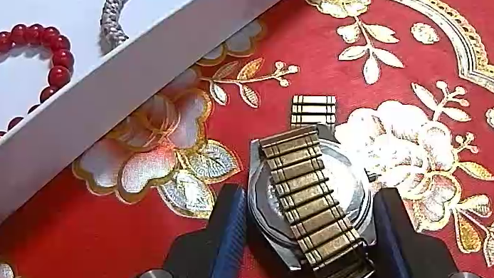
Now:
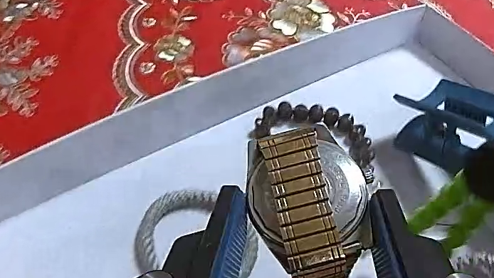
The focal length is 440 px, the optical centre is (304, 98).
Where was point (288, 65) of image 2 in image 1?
out of view
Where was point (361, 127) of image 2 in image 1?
out of view
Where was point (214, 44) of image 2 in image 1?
out of view
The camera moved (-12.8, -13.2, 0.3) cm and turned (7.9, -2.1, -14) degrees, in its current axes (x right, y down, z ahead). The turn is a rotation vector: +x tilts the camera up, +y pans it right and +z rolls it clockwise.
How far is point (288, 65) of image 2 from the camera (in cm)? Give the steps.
In image 1: out of view, so can't triangulate
Depth: about 26.7 cm
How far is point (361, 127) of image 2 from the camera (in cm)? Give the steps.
In image 1: out of view, so can't triangulate
Depth: about 25.4 cm
